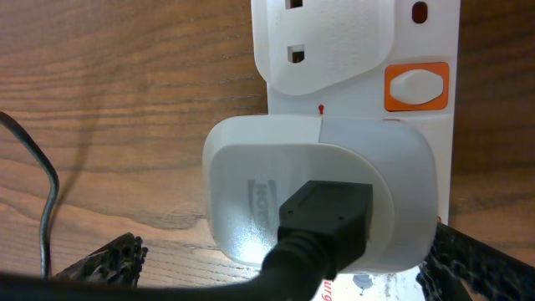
Does the extended centerline of the gripper come within 30 millimetres of the white adapter at [355, 57]? Nope.
What is the depth gap between the gripper fingertips and the white adapter at [355, 57], along the approach direction only? Report lengths in mm. About 23 millimetres.
